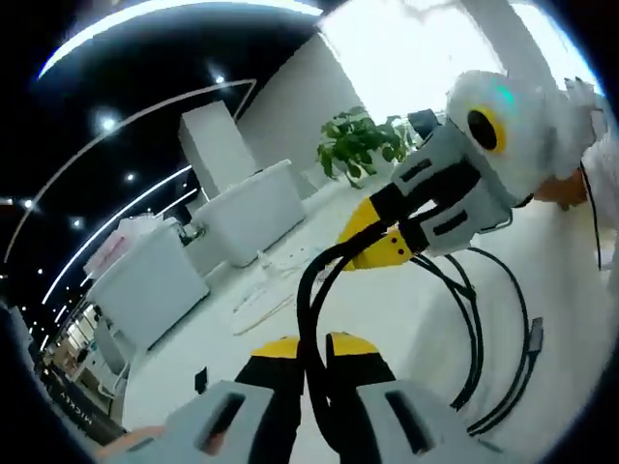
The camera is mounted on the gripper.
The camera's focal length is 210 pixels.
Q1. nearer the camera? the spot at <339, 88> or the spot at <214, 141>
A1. The spot at <339, 88>.

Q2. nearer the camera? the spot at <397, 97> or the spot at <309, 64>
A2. The spot at <397, 97>.

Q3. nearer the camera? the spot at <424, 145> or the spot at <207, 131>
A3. The spot at <424, 145>.

